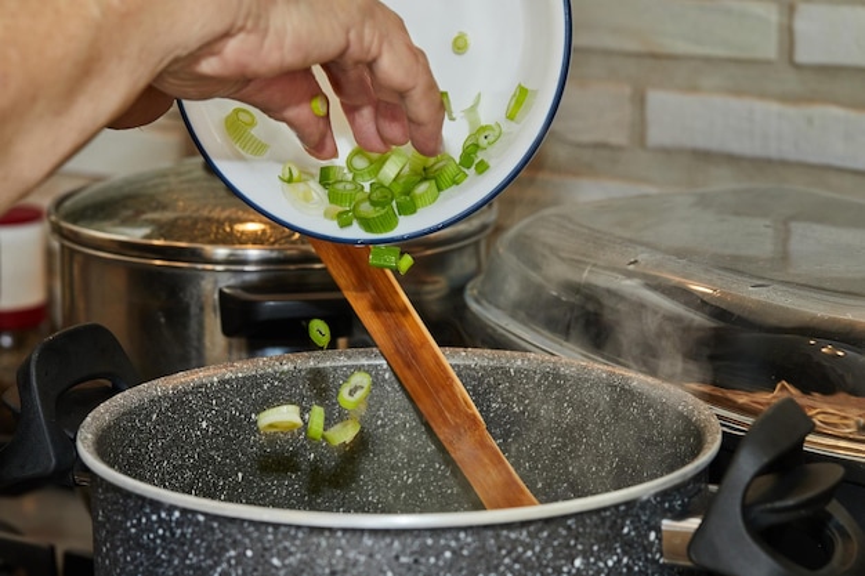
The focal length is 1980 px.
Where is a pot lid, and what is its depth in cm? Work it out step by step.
Pixel: (198, 221)
Opposite edges: (49, 213), (484, 234)
Size in pixels = sqrt((484 - 49)^2 + (234 - 213)^2) = 436 px
Physical size: about 24.0 cm
Depth = focal length * physical size / size in pixels = 1980 * 24.0 / 436 = 109.0 cm
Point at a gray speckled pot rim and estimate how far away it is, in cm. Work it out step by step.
Pixel: (386, 520)
Opposite edges: (82, 448), (712, 459)
Size in pixels = sqrt((712 - 82)^2 + (459 - 448)^2) = 630 px
Physical size: about 23.5 cm
Depth = focal length * physical size / size in pixels = 1980 * 23.5 / 630 = 73.9 cm
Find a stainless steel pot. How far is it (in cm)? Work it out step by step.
Pixel: (223, 272)
Opposite edges: (57, 260), (459, 289)
Size in pixels = sqrt((459 - 57)^2 + (289 - 260)^2) = 403 px
Physical size: about 21.8 cm
Depth = focal length * physical size / size in pixels = 1980 * 21.8 / 403 = 107.1 cm
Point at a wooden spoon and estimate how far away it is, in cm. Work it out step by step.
Pixel: (424, 373)
Opposite edges: (311, 238), (516, 506)
Size in pixels = sqrt((516 - 311)^2 + (506 - 238)^2) = 337 px
Physical size: about 15.1 cm
Depth = focal length * physical size / size in pixels = 1980 * 15.1 / 337 = 88.7 cm
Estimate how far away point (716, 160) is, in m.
1.26
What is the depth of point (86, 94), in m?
0.72
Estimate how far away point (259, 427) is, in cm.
89.7
